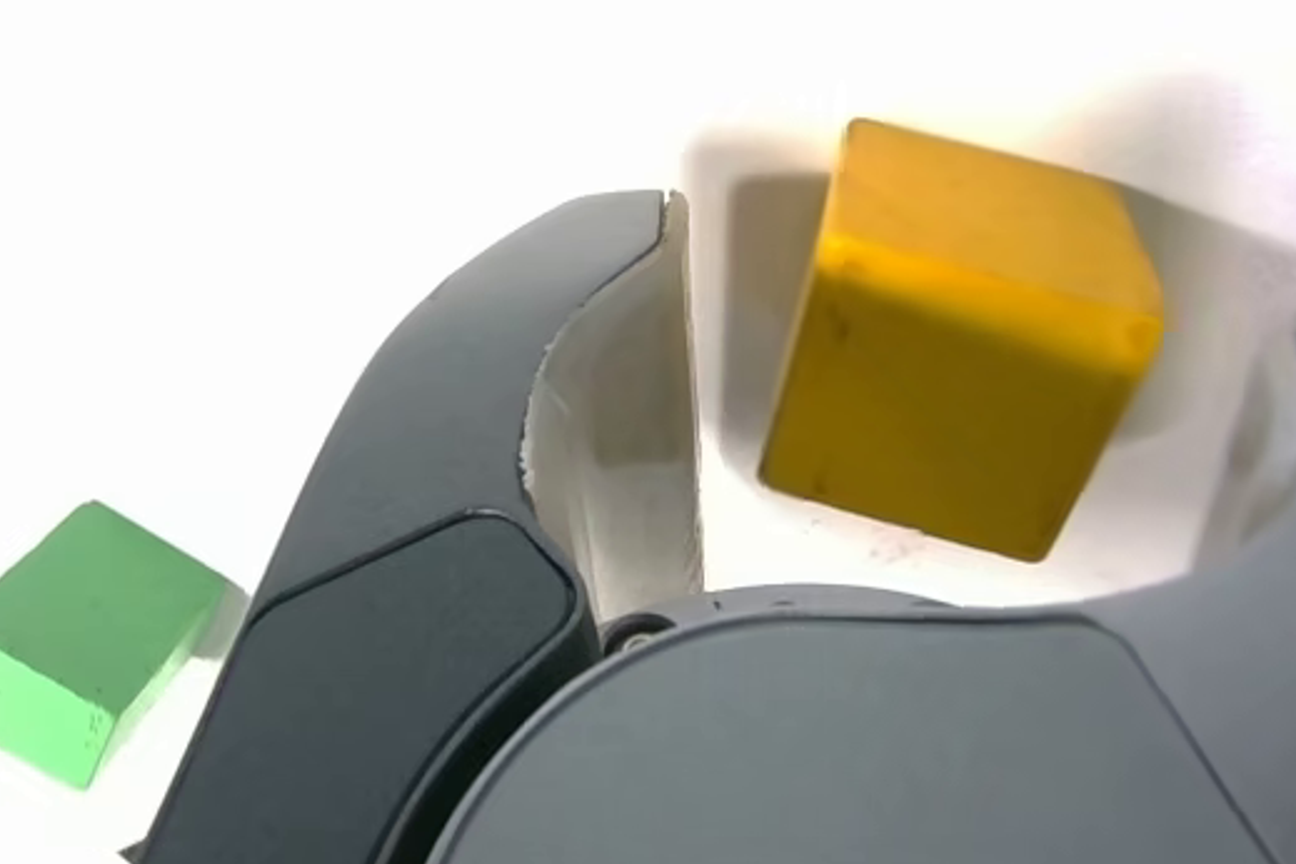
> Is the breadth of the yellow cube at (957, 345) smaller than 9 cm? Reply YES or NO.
YES.
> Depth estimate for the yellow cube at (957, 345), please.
Approx. 11.3 cm.
